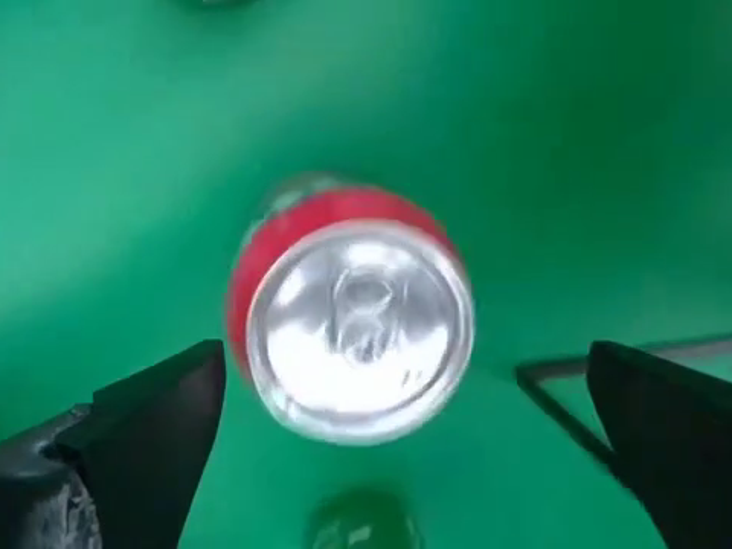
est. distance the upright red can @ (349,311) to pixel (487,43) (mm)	164
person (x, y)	Not in this picture.
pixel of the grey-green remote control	Not found.
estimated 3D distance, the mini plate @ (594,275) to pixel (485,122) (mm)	Not in frame.
